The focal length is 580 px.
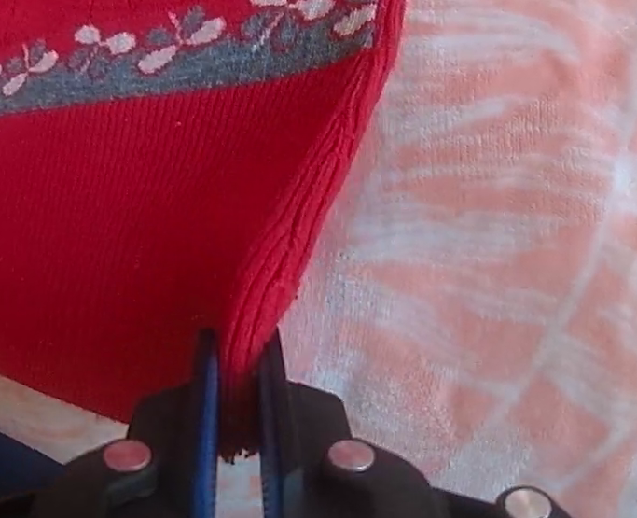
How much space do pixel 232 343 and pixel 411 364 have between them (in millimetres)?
52

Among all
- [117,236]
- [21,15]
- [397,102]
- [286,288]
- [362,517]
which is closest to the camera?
[362,517]

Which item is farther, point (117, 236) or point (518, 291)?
point (117, 236)

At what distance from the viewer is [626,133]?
0.136 meters

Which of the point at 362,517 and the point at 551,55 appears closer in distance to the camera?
the point at 362,517

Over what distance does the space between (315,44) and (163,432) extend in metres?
0.121

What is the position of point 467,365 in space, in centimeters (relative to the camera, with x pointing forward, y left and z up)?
(14.5, -3.9, -2.8)

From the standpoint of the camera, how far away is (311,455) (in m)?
0.087

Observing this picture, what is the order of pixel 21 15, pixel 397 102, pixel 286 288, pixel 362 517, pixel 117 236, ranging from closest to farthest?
pixel 362 517
pixel 286 288
pixel 397 102
pixel 117 236
pixel 21 15

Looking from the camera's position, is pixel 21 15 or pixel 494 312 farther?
pixel 21 15

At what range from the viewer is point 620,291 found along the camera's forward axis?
0.437ft

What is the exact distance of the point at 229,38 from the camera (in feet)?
0.570

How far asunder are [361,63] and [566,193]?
67 mm

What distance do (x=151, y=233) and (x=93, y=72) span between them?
0.231ft

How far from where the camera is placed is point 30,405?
0.197 meters

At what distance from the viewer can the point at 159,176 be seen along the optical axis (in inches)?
7.05

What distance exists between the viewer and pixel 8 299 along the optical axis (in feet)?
0.646

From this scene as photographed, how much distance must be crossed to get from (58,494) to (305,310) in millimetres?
99

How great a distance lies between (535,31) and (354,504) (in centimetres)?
13.3

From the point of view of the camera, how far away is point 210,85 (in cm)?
17.5

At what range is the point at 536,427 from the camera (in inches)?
5.36

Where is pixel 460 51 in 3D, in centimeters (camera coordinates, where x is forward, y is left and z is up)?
(15.3, -4.2, 5.8)

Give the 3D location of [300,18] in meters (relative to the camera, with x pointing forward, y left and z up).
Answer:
(0.165, 0.004, 0.074)
